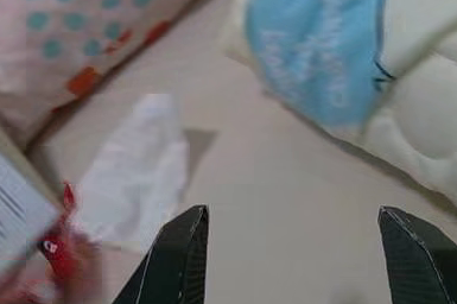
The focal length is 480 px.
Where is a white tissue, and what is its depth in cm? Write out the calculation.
Pixel: (131, 188)
Opposite edges: (99, 241), (177, 116)
Span in the image = √((177 − 99)² + (241 − 116)²) = 147 px
True span ≈ 9.7 cm
Distance from the camera = focal length × true span / span in the image = 480 × 9.7 / 147 = 31.7 cm
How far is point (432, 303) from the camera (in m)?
0.080
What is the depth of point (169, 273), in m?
0.081
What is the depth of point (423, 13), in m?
0.163
